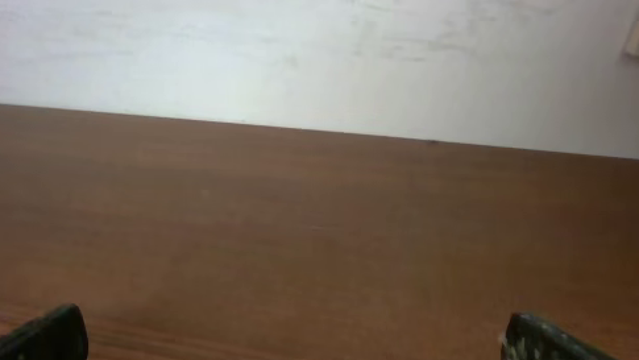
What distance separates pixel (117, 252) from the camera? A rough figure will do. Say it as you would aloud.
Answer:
thirty-seven centimetres
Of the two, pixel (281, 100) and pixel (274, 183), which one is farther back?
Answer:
pixel (281, 100)
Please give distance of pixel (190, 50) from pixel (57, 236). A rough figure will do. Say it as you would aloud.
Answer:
thirty-two centimetres
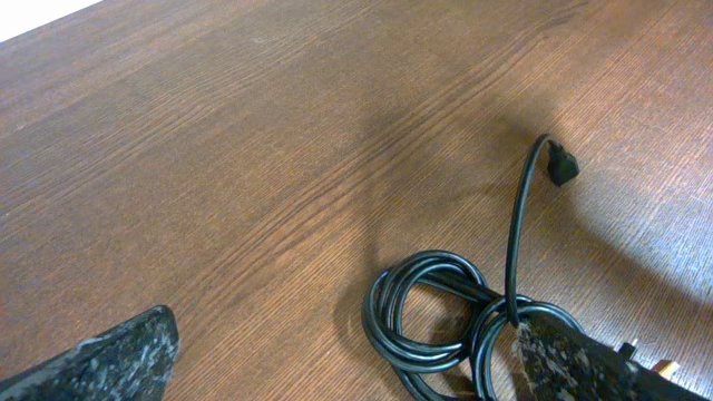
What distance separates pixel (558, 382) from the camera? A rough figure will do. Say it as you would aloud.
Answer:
eight centimetres
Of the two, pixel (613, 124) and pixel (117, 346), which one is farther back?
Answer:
pixel (613, 124)
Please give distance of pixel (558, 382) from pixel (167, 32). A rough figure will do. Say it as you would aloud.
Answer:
forty-eight centimetres
